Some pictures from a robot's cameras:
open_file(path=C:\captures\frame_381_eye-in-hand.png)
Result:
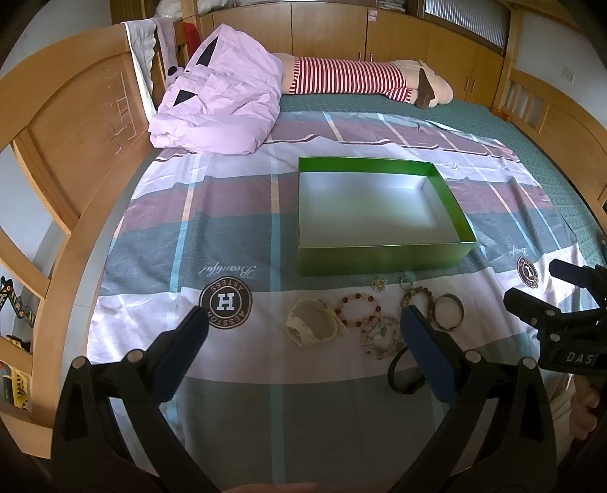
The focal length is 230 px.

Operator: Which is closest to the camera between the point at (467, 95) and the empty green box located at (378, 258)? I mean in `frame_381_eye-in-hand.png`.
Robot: The empty green box located at (378, 258).
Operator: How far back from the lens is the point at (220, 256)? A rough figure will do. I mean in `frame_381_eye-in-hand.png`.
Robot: 361 mm.
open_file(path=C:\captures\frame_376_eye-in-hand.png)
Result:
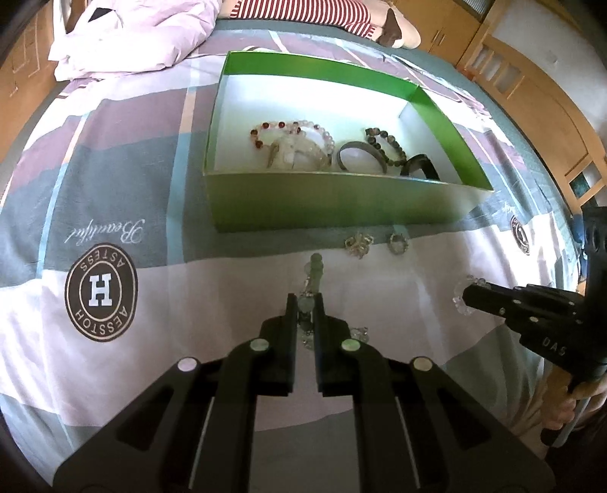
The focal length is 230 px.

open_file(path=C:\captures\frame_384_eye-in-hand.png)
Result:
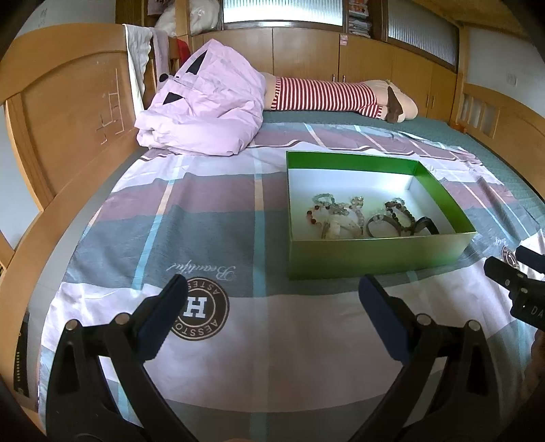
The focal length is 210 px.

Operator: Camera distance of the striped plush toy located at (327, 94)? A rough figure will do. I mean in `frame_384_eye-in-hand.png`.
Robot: 842 mm.
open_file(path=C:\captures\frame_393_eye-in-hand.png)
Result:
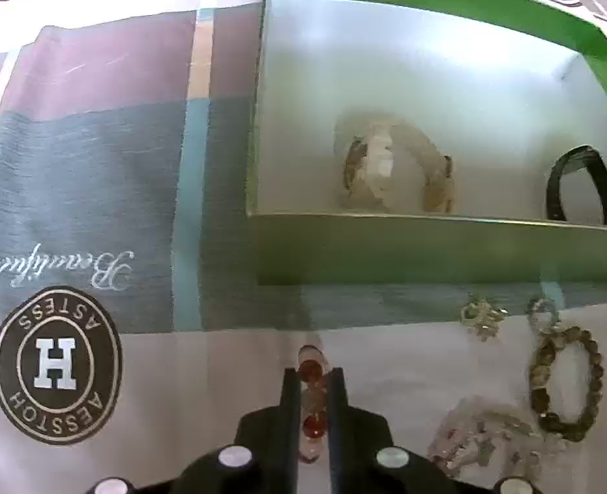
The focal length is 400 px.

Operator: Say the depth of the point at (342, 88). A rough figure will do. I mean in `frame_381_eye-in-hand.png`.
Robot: 840 mm.
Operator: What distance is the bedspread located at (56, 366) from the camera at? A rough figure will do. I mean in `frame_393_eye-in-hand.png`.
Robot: 170 mm.
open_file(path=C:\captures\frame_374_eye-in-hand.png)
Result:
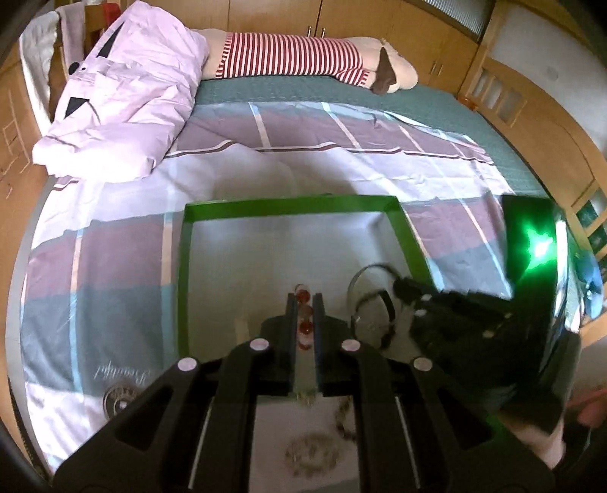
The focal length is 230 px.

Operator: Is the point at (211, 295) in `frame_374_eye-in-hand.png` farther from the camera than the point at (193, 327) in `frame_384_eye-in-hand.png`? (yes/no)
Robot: Yes.
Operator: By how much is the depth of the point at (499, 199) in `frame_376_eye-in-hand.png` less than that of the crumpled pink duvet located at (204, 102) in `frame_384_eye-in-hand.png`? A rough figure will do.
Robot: 185 mm.
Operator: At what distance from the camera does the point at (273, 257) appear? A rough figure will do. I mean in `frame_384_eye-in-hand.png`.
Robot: 268 mm.
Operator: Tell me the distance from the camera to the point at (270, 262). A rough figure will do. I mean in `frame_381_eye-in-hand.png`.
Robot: 355 mm.
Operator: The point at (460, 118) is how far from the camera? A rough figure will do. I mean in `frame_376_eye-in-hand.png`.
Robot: 439 mm.
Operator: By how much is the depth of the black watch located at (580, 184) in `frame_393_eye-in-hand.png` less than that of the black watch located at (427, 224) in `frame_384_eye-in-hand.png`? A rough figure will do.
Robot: 37 mm.
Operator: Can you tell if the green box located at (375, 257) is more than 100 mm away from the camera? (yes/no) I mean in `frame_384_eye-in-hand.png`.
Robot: Yes.
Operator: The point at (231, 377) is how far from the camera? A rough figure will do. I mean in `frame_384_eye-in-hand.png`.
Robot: 153 mm.
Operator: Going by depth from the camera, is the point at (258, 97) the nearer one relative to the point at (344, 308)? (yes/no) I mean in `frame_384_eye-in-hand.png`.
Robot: No.
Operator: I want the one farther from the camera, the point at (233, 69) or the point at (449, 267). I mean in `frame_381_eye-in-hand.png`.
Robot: The point at (233, 69).
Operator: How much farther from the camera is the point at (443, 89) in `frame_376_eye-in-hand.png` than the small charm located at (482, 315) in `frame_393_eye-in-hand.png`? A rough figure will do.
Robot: 327 mm.
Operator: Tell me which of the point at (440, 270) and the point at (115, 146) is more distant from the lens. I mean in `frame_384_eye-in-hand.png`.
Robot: The point at (115, 146).
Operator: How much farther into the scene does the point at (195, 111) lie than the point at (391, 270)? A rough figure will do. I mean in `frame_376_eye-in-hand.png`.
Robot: 39 mm.
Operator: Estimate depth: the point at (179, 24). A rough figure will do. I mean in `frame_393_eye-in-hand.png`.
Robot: 286 mm.
